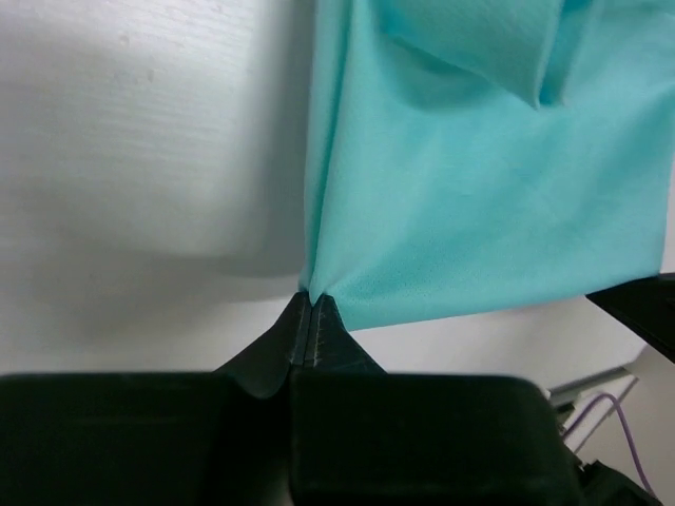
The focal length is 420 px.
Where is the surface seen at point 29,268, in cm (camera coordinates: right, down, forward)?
(-10.0, 0.4, 13.7)

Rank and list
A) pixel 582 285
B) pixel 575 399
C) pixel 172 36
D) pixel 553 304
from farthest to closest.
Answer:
pixel 575 399 → pixel 553 304 → pixel 582 285 → pixel 172 36

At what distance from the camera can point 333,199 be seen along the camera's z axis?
0.554 feet

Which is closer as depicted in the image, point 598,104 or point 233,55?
point 233,55

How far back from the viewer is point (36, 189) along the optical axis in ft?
0.411

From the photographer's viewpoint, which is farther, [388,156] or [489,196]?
[489,196]

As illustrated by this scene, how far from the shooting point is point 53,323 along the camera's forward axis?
0.151 meters

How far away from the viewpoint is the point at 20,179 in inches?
4.81

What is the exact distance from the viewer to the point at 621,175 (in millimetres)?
245

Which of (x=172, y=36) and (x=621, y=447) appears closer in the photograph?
(x=172, y=36)

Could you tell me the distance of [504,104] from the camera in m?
0.193

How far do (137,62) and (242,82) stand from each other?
0.106 feet

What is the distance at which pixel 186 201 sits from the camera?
151 mm

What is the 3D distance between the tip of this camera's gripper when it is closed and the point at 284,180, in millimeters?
52

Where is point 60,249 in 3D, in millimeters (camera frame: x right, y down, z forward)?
(-91, -3, 138)

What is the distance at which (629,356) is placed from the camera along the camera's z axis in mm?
615

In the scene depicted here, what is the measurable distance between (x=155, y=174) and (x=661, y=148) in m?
0.279

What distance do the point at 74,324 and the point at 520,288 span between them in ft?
0.729

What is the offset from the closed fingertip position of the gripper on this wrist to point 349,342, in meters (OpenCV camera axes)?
(0.010, 0.003, -0.051)

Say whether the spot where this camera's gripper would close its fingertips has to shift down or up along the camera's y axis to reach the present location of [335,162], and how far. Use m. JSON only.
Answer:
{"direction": "up", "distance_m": 0.054}

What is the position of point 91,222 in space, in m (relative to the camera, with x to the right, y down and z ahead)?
(-0.080, -0.012, 0.139)

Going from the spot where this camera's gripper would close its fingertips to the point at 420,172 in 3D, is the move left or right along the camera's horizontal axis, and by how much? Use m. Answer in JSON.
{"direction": "right", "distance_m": 0.047}

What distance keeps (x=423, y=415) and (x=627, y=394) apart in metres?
0.871

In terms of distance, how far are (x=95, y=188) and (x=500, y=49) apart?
143mm

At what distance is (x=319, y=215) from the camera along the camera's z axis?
0.171 meters

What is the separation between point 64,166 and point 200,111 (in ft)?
0.148

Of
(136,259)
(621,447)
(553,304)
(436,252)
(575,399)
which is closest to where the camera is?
(136,259)
